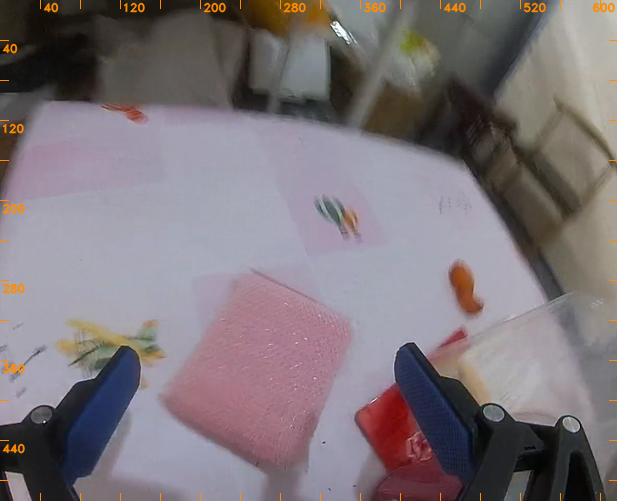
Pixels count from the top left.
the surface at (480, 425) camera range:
6.6 cm.
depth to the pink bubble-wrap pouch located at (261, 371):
17.6 cm.
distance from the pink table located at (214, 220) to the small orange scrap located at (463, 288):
24.2 cm.
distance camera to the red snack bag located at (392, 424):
19.2 cm.
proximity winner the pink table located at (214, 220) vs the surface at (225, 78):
The pink table located at (214, 220).
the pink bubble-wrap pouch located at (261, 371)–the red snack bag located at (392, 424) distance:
10.0 cm.
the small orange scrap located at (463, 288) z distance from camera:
28.9 cm.
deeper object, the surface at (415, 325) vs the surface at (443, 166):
The surface at (443, 166).
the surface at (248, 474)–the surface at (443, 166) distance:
47.2 cm.
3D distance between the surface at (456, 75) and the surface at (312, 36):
82.7 cm.
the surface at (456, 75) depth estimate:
146.0 cm.
